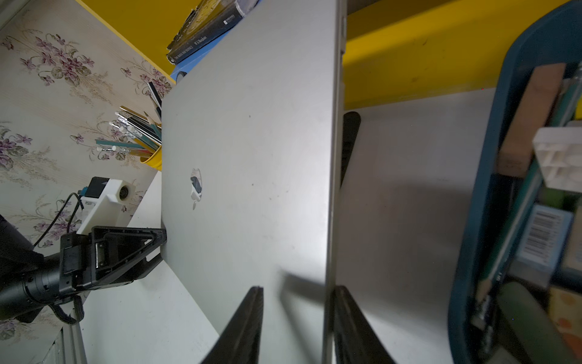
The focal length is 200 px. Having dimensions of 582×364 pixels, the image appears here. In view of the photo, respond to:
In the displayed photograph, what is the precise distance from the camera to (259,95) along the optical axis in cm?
11.9

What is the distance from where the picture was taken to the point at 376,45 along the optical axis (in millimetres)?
290

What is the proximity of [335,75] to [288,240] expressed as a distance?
0.07 metres

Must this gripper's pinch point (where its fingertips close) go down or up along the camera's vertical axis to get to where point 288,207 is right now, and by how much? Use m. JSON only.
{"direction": "up", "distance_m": 0.039}

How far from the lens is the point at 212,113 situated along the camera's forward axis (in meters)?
0.17

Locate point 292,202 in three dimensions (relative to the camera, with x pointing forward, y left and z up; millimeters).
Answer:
(98, 0, -10)

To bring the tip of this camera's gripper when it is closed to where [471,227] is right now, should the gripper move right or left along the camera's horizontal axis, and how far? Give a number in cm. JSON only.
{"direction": "right", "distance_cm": 9.7}

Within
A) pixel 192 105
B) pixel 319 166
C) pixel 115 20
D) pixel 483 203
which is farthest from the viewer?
pixel 115 20

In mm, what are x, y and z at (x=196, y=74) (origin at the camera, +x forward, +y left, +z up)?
(201, 94, 98)

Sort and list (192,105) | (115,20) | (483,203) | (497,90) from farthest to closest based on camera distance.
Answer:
(115,20)
(192,105)
(497,90)
(483,203)

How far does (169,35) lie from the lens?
361 mm

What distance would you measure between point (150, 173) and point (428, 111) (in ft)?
2.47

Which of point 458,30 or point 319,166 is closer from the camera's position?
point 319,166

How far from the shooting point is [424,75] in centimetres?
22.6

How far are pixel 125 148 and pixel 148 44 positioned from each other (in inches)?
6.51

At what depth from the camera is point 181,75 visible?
34.5cm

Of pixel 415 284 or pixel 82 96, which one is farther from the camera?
pixel 82 96

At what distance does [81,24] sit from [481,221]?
857mm

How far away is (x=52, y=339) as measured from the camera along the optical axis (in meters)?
0.52

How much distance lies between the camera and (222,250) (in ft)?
0.51

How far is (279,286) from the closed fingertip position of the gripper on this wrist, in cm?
1.2

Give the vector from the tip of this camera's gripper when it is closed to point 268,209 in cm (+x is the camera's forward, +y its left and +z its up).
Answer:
(1.7, 1.4, 3.6)

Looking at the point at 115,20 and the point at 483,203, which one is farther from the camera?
the point at 115,20

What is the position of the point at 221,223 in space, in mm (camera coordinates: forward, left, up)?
(155, 54, -30)

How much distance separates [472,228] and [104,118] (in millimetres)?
793

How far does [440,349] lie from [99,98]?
820 millimetres

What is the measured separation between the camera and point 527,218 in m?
0.13
